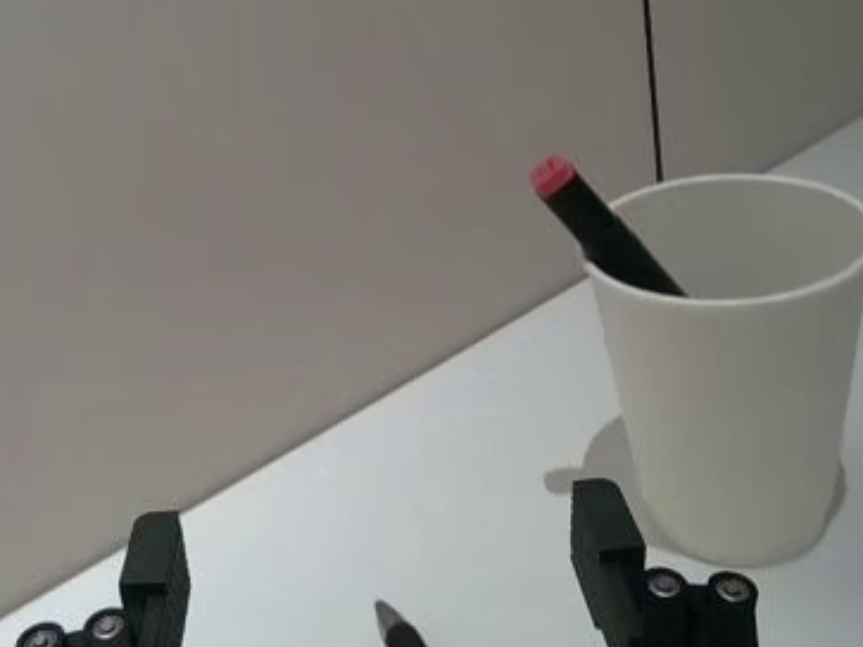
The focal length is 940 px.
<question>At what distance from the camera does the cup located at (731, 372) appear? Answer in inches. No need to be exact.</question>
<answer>11 inches</answer>
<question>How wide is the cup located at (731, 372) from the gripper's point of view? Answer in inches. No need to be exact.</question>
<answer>3 inches</answer>
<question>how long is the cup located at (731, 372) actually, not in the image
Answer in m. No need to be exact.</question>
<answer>0.13 meters</answer>
